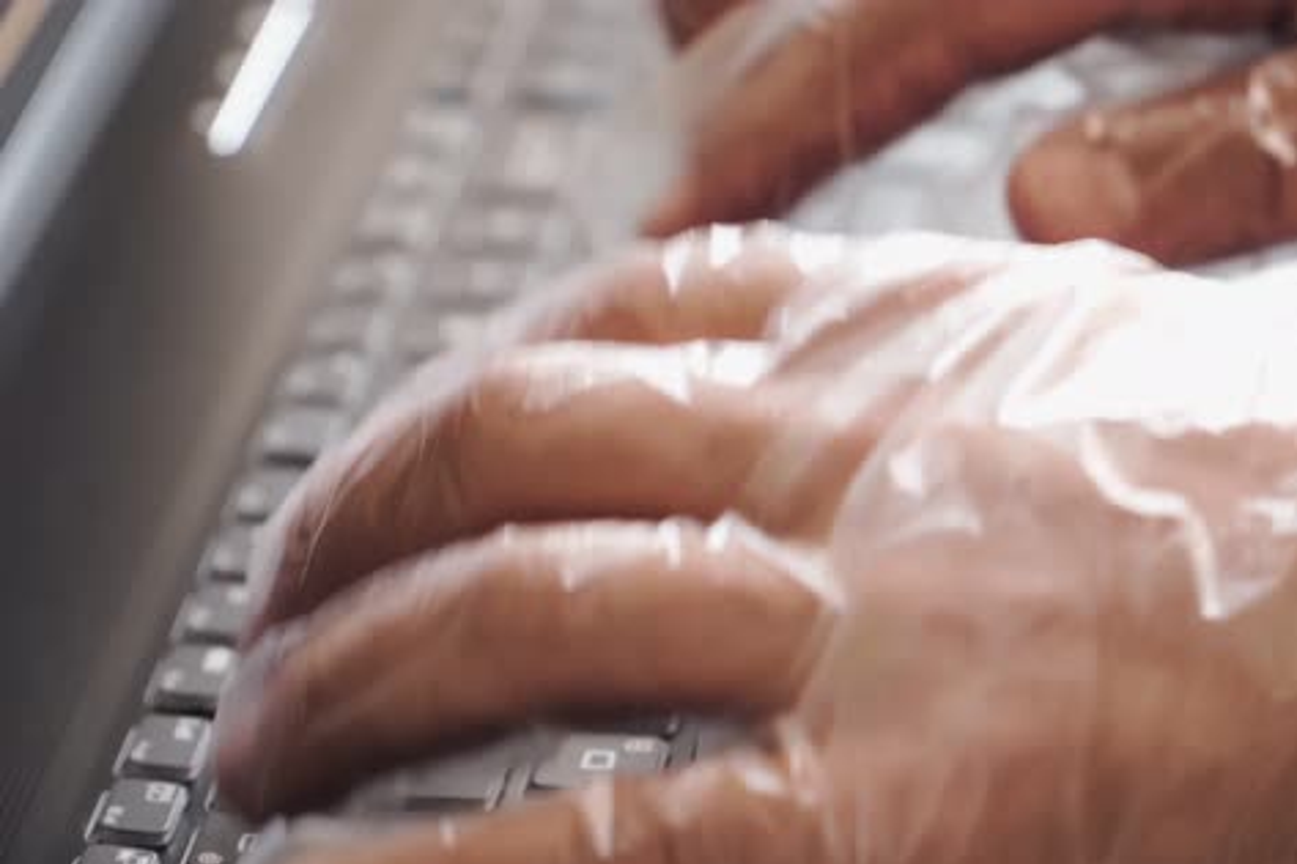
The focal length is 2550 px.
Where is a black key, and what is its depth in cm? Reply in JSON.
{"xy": [599, 758], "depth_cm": 28.7}
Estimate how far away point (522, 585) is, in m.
0.261
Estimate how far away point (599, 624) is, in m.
0.258
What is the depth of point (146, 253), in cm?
31.2
